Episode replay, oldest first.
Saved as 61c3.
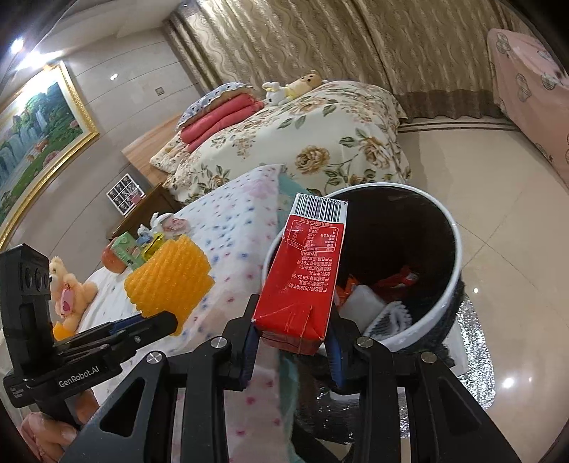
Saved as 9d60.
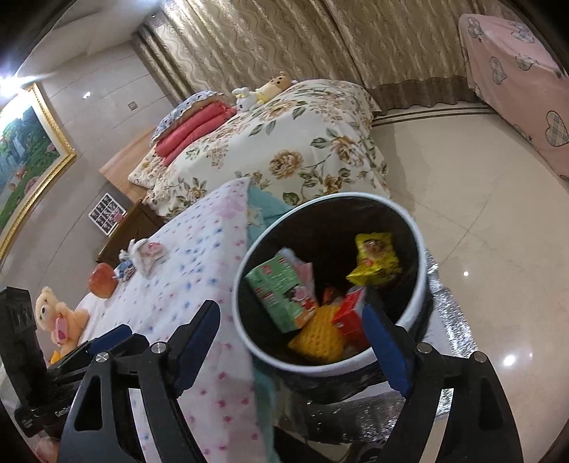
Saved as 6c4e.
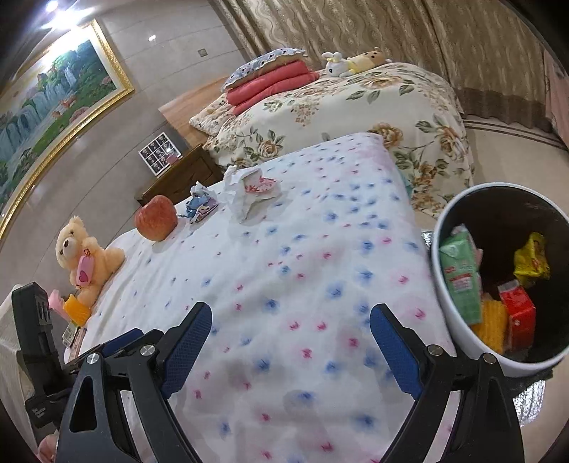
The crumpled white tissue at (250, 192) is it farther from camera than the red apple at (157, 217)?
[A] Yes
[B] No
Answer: B
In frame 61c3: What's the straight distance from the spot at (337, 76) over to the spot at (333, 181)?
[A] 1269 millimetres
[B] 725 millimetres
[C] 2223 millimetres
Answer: A
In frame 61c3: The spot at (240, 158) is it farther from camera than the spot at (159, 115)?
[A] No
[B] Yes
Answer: A
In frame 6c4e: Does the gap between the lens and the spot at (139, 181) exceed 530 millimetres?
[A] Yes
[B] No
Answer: A
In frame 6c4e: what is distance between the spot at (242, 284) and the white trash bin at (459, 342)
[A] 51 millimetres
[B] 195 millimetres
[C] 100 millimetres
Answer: B
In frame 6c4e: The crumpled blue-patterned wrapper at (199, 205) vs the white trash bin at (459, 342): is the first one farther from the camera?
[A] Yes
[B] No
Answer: A
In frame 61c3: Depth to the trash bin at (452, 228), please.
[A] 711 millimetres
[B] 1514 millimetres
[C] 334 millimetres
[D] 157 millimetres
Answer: D
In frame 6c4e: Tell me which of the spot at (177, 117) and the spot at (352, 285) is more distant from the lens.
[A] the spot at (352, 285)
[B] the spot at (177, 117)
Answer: B
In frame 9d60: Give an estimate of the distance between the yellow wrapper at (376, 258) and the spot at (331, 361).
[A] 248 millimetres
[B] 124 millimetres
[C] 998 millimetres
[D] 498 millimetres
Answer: B
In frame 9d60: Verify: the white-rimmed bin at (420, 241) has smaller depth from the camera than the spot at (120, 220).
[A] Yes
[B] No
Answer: A
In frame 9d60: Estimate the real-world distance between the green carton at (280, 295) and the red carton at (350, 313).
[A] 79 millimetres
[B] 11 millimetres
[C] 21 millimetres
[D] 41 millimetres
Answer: A
